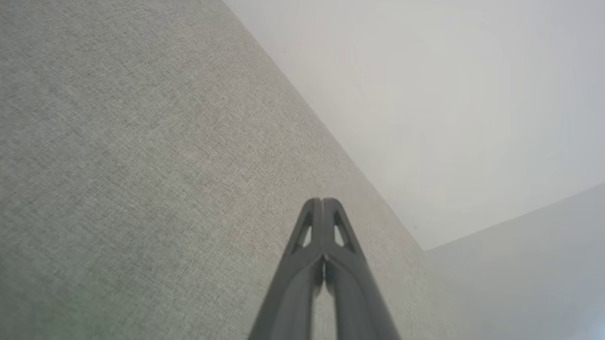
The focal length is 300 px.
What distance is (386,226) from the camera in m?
0.440

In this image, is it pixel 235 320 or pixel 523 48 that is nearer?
pixel 235 320

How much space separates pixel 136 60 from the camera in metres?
0.221

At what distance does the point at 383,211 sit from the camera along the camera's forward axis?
46.8 centimetres

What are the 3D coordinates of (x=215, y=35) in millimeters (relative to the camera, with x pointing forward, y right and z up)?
(325, -96, 149)

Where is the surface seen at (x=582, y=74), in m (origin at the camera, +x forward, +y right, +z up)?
(0.510, 0.544, 0.185)

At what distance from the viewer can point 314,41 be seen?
0.579 m

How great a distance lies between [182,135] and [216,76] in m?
0.093

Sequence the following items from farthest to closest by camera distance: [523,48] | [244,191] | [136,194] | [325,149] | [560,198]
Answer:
[560,198], [523,48], [325,149], [244,191], [136,194]

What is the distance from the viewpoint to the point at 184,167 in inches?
8.22

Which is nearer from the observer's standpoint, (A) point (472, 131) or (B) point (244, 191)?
(B) point (244, 191)

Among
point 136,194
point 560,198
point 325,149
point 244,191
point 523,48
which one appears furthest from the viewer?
point 560,198

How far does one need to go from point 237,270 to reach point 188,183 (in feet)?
0.218

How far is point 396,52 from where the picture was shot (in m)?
0.563

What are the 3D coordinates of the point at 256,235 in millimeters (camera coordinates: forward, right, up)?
(228, -35, -49)

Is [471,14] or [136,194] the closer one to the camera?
[136,194]

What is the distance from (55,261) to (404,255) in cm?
40.4

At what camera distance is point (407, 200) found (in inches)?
30.12

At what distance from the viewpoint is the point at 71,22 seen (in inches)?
7.66

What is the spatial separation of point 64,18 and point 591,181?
3.140 ft

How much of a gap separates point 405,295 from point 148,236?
321 mm

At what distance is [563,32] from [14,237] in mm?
743

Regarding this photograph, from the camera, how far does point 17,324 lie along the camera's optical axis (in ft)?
0.406
